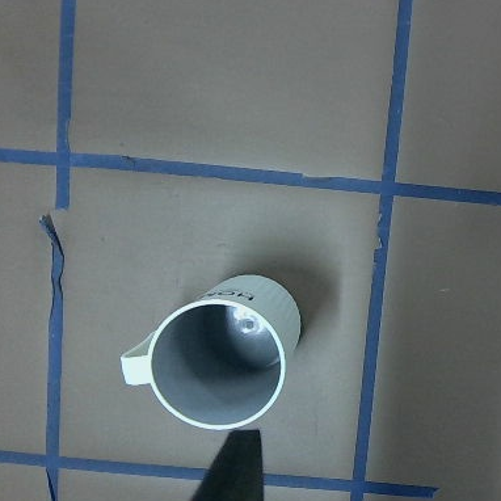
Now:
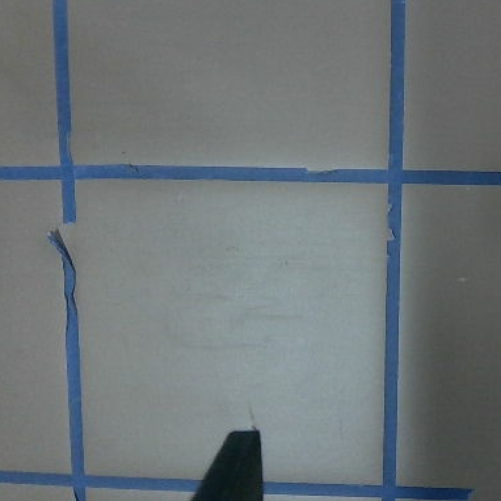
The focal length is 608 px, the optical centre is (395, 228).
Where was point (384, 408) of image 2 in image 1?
[360, 408]
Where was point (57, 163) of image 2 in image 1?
[53, 149]
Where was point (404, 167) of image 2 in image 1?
[397, 179]
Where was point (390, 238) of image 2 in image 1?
[378, 246]
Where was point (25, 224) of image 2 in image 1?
[17, 207]
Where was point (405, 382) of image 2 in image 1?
[382, 384]
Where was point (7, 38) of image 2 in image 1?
[11, 21]
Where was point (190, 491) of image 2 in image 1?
[160, 477]
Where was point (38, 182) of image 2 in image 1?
[33, 167]
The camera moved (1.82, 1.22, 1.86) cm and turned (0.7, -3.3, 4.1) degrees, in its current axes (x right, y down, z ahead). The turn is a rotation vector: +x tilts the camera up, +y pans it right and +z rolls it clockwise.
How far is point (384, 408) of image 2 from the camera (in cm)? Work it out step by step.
In image 1: (360, 408)
Lens distortion: small
With the camera's turn undone = (360, 408) rotated by (-0.7, 3.3, -4.1) degrees = (408, 417)
Parallax in x = 408 - 384 = 24 px
Pixels from centre = 408 - 395 = 13 px
Depth = (focal length · move right - pixels from centre · move ahead) / parallax = (608 · 1.82 - 13 · 1.86) / 24 = (1106.56 - 24.18) / 24 = 1082.38 / 24 = 45.1 cm
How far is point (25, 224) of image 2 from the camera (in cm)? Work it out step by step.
In image 1: (17, 207)
Lens distortion: small
With the camera's turn undone = (17, 207) rotated by (-0.7, 3.3, -4.1) degrees = (64, 240)
Parallax in x = 64 - 25 = 39 px
Pixels from centre = 64 - 395 = -331 px
Depth = (focal length · move right - pixels from centre · move ahead) / parallax = (608 · 1.82 - (-331) · 1.86) / 39 = (1106.56 - (-615.66)) / 39 = 1722.22 / 39 = 44.2 cm
